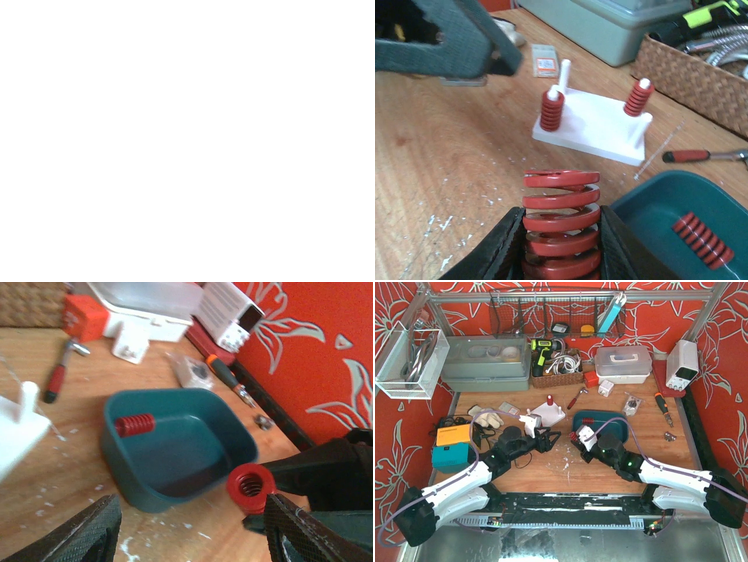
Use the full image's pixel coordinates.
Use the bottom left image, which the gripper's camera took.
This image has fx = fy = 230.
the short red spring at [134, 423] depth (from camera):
32.2 centimetres.
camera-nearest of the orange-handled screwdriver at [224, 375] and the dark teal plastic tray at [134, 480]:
The dark teal plastic tray.
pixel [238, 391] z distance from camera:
63.2 centimetres.
